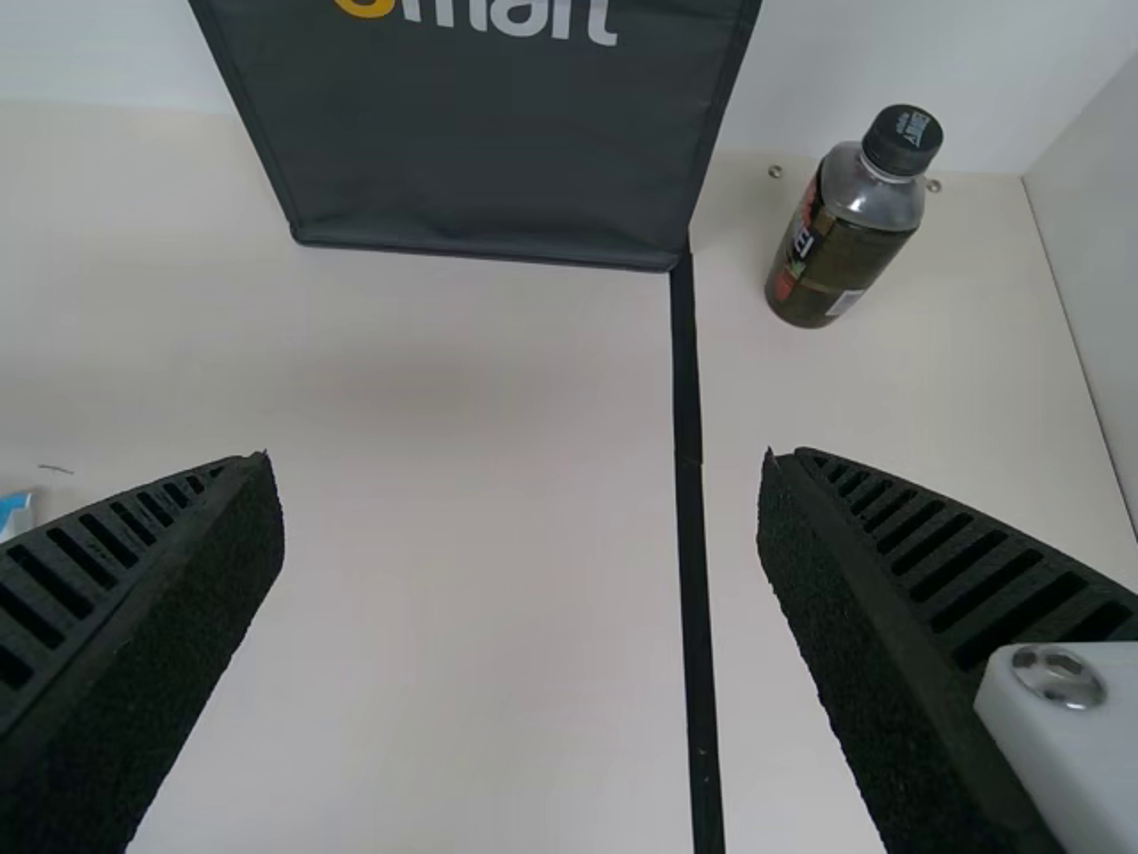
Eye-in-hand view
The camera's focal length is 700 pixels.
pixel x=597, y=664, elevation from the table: 0.0 cm
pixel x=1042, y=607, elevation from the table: 36.0 cm
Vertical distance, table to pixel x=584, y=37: 18.5 cm
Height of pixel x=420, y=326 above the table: 0.0 cm
